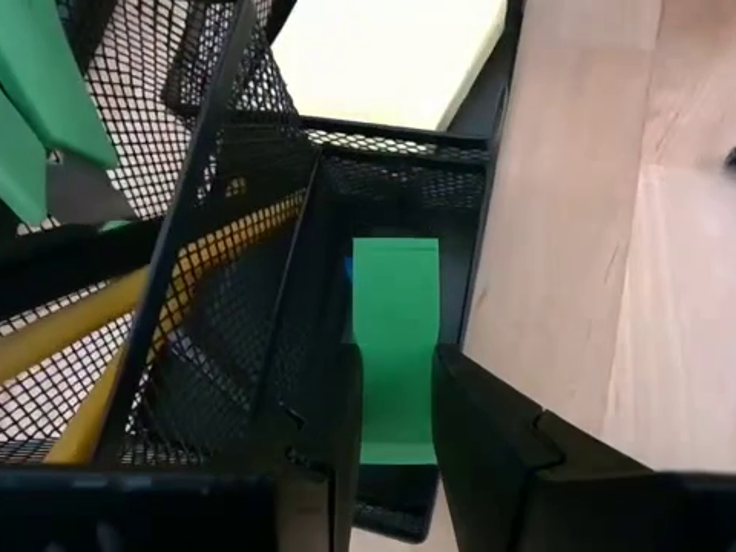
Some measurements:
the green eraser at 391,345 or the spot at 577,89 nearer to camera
the green eraser at 391,345
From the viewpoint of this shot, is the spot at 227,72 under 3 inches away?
no
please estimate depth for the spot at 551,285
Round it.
17 centimeters
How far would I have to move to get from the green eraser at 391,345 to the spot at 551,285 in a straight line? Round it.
9 centimeters
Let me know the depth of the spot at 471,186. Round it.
16 centimeters
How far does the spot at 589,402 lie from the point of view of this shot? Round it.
16 centimeters
